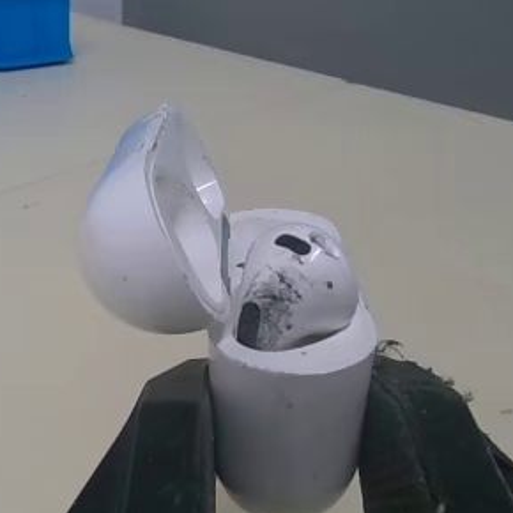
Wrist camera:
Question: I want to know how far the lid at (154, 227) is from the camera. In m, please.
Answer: It's roughly 0.070 meters from the lens.

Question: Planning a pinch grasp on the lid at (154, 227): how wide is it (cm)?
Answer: My estimate is 1.6 centimeters.

